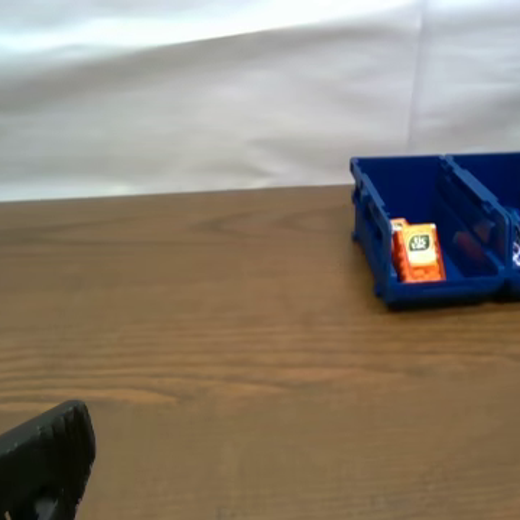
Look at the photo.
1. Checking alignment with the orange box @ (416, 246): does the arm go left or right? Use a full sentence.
To bring the tool in line with the orange box @ (416, 246), nudge it right.
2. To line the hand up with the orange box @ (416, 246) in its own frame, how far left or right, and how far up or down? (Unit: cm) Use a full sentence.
In gripper coordinates, pointing the fingers straight at the orange box @ (416, 246) calls for a shift of 7.2 centimeters right and 9.3 centimeters down.
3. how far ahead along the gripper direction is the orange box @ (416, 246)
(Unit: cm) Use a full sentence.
Counting only the direction the gripper points, the orange box @ (416, 246) is ahead of the jaw tips by 29.8 centimeters.
